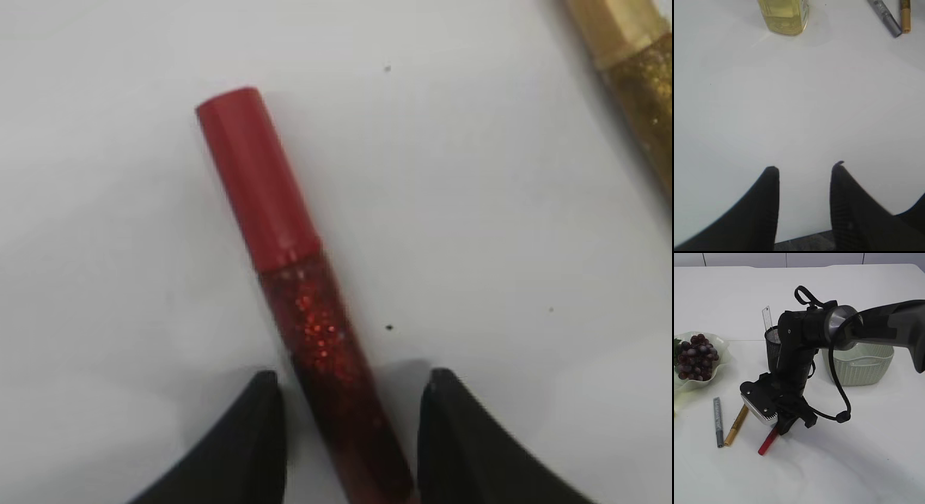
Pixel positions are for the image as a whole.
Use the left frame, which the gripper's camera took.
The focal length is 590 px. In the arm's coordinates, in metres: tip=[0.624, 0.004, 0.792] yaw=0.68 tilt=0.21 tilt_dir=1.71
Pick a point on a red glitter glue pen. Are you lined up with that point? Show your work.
Red glitter glue pen: pixel (299, 300)
Where the gripper would land: (349, 387)
Gap right in the image ≈ -0.011 m
Gap up in the image ≈ 0.022 m
Image right, in the arm's axes = (cos(yaw), sin(yaw)) = (cos(0.68), sin(0.68)) = (0.778, 0.629)
Image up, in the arm's axes = (-sin(yaw), cos(yaw)) = (-0.629, 0.778)
Move = gap right · image right + gap up · image up = -0.011 · (0.778, 0.629) + 0.022 · (-0.629, 0.778) = (-0.022, 0.010) m
Goal = tip + move = (0.624, 0.004) + (-0.022, 0.010) = (0.602, 0.014) m
Distance to move = √((-0.022)² + 0.010²) = 0.024 m
Lined up (within 0.02 m)? 0.024 ≥ 0.02, so no
